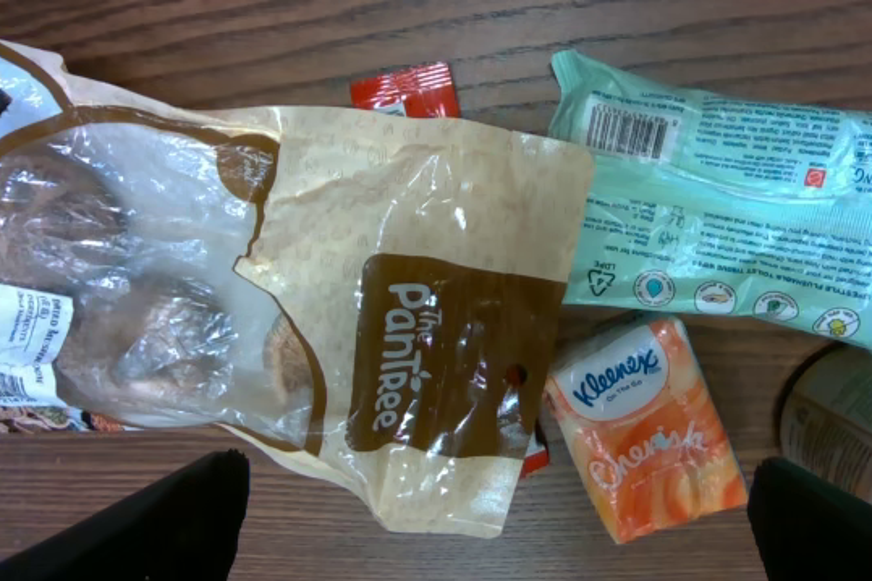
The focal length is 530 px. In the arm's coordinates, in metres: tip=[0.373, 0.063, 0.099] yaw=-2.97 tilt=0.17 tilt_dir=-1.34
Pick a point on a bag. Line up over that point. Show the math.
Bag: at (767, 203)
Spot straight below the gripper: (505, 332)
Offset right in the picture ≈ 0.081 m
Offset up in the picture ≈ 0.043 m
Picture right, in the arm's axes = (cos(yaw), sin(yaw)) = (cos(-2.97), sin(-2.97)) = (-0.985, -0.171)
Picture up, in the arm's axes = (-sin(yaw), cos(yaw)) = (0.171, -0.985)
Move = offset right · picture right + offset up · picture up = 0.081 · (-0.985, -0.171) + 0.043 · (0.171, -0.985) = (-0.072, -0.056) m
New position = tip + move = (0.373, 0.063) + (-0.072, -0.056) = (0.301, 0.007) m
Length of the move = √((-0.072)² + (-0.056)²) = 0.091 m
Already lined up (within 0.02 m)? 0.091 ≥ 0.02, so no
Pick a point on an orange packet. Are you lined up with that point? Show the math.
Orange packet: at (626, 389)
Spot straight below the gripper: (505, 332)
Offset right in the picture ≈ 0.040 m
Offset up in the picture ≈ -0.018 m
Picture right, in the arm's axes = (cos(yaw), sin(yaw)) = (cos(-2.97), sin(-2.97)) = (-0.985, -0.171)
Picture up, in the arm's axes = (-sin(yaw), cos(yaw)) = (0.171, -0.985)
Move = offset right · picture right + offset up · picture up = 0.040 · (-0.985, -0.171) + (-0.018) · (0.171, -0.985) = (-0.042, 0.011) m
New position = tip + move = (0.373, 0.063) + (-0.042, 0.011) = (0.331, 0.074) m
Length of the move = √((-0.042)² + 0.011²) = 0.043 m
Lined up (within 0.02 m)? 0.043 ≥ 0.02, so no
